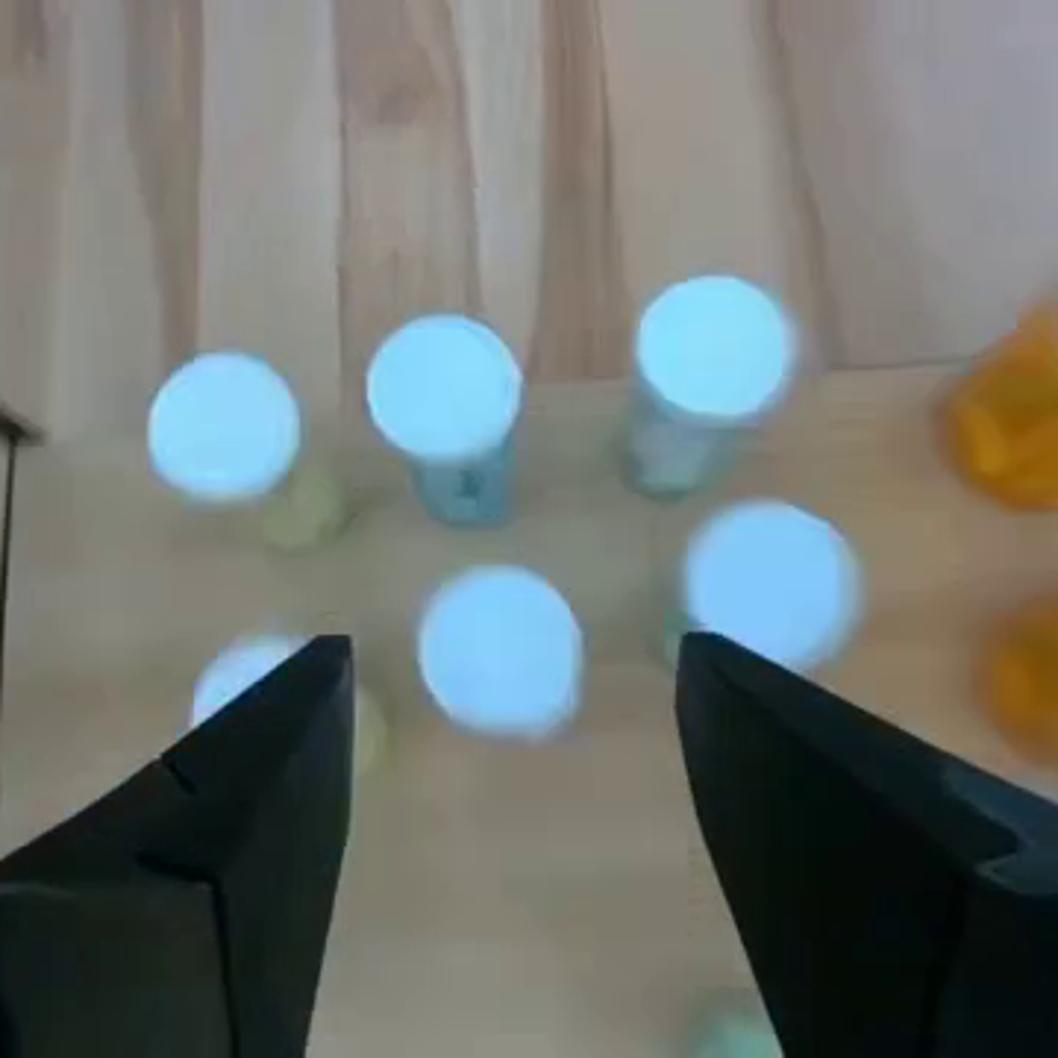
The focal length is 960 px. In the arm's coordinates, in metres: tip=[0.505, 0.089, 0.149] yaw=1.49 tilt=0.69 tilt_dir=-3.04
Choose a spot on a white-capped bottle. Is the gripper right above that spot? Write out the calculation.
White-capped bottle: at (498, 648)
Going straight down, the gripper lands at: (553, 727)
Error right in the image ≈ -0.008 m
Error up in the image ≈ 0.012 m
Image right, in the arm's axes = (cos(yaw), sin(yaw)) = (cos(1.49), sin(1.49)) = (0.081, 0.997)
Image up, in the arm's axes = (-sin(yaw), cos(yaw)) = (-0.997, 0.081)
Move = error right · image right + error up · image up = -0.008 · (0.081, 0.997) + 0.012 · (-0.997, 0.081) = (-0.013, -0.007) m
Target = tip + move = (0.505, 0.089) + (-0.013, -0.007) = (0.492, 0.082) m
Length of the move = √((-0.013)² + (-0.007)²) = 0.015 m
Lined up (within 0.02 m)? 0.015 < 0.02, so yes
